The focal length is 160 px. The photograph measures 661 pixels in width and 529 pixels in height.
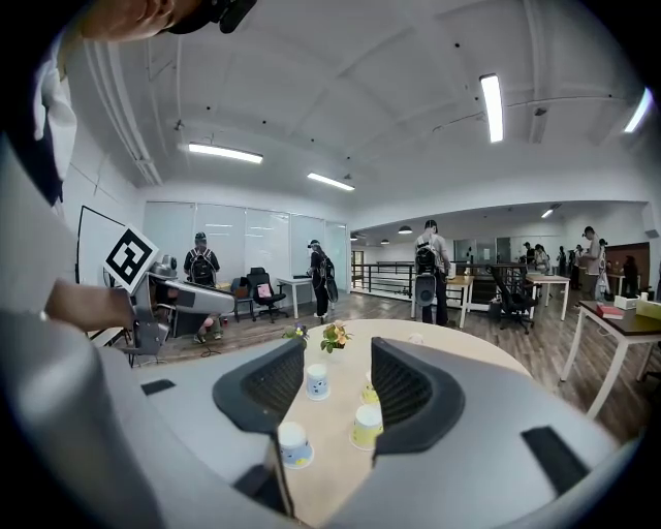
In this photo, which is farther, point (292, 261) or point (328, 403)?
point (292, 261)

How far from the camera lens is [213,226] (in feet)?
8.798

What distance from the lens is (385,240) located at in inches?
217.17

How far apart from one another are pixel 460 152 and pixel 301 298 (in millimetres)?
4929

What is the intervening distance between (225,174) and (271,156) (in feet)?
3.585

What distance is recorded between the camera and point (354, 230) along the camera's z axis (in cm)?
493.9

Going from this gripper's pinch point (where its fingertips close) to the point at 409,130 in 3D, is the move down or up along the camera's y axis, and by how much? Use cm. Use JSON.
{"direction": "up", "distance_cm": 264.3}

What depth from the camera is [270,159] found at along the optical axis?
310.1cm

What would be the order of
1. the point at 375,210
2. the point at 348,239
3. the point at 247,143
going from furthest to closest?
the point at 348,239 → the point at 375,210 → the point at 247,143

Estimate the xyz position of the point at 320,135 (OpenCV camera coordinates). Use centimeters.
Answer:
(-31.6, -262.9, 271.1)

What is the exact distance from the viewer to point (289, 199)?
12.265 feet

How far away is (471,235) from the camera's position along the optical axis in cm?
342.9

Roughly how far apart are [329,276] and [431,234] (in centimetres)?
183.0

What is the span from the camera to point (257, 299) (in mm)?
2850

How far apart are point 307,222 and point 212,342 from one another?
3.373 metres

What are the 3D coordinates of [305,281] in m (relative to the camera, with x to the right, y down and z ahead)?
(-0.630, 0.388, 3.156)

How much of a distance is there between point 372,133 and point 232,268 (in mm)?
4010

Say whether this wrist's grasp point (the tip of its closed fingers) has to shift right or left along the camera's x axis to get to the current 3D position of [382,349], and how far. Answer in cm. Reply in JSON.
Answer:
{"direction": "right", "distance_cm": 3.8}

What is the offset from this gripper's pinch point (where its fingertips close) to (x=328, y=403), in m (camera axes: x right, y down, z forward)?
(-0.012, 0.321, 0.226)

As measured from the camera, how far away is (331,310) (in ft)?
11.006

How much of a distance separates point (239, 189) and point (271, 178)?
835 mm

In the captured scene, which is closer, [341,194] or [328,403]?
[328,403]

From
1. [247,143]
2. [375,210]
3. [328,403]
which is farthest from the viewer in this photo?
[375,210]

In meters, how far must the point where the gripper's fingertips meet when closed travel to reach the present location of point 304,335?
0.448

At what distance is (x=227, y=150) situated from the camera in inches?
69.17

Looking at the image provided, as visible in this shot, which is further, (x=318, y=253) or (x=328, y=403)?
(x=318, y=253)

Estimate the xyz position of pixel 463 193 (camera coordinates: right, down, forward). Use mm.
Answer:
(2651, -1438, 2568)
